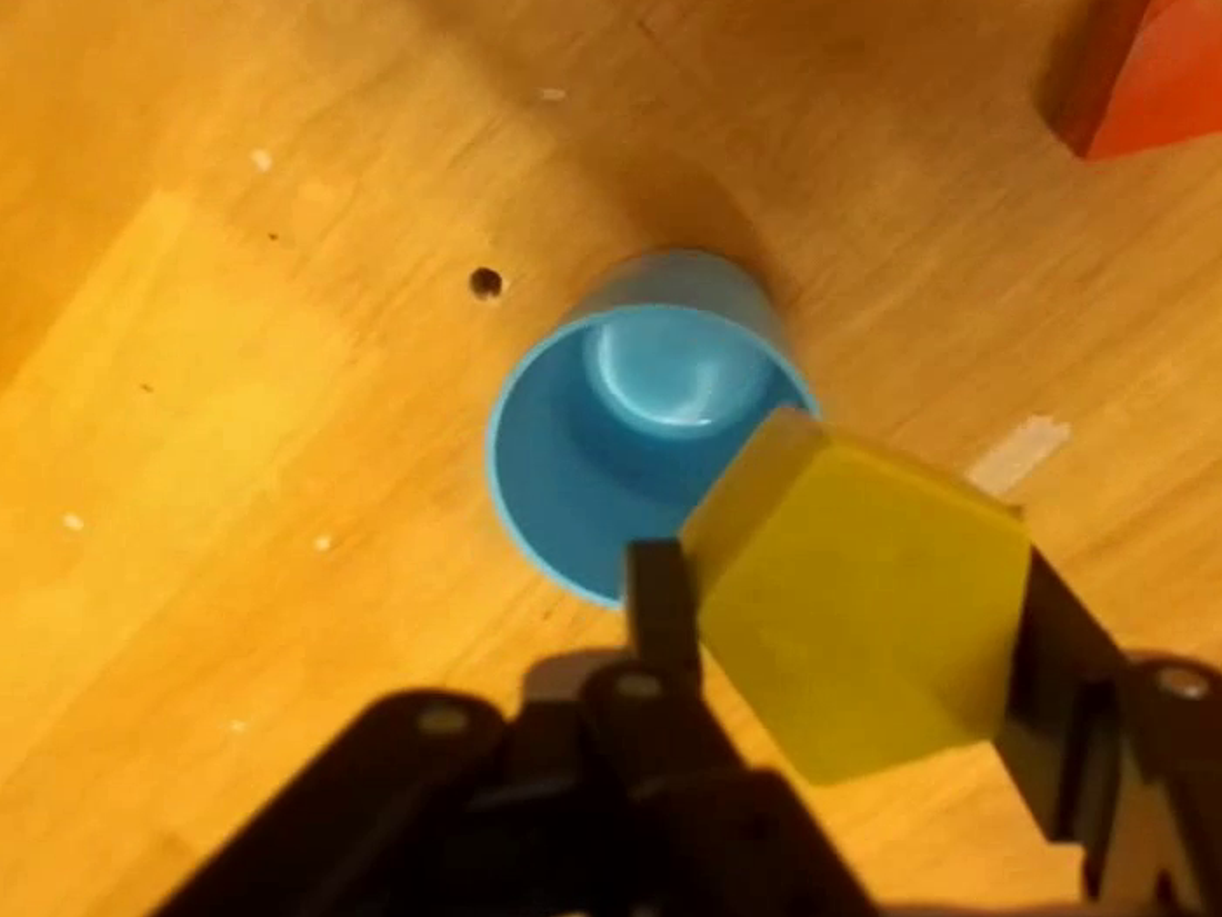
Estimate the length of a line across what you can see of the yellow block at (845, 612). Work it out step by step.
Actual size ≈ 4.2 cm
Edge pixels: (686, 547), (1008, 680)
Size in pixels = sqrt((1008 - 686)^2 + (680 - 547)^2) = 348 px
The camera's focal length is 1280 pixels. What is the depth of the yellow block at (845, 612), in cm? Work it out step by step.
Distance = focal length * actual size / size in pixels = 1280 * 4.2 / 348 = 15.4 cm
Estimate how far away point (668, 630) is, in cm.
14.0
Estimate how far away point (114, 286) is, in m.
0.393
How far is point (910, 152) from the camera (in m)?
0.339
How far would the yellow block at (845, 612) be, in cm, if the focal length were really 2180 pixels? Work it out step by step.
Distance = focal length * actual size / size in pixels = 2180 * 4.2 / 348 = 26.3 cm
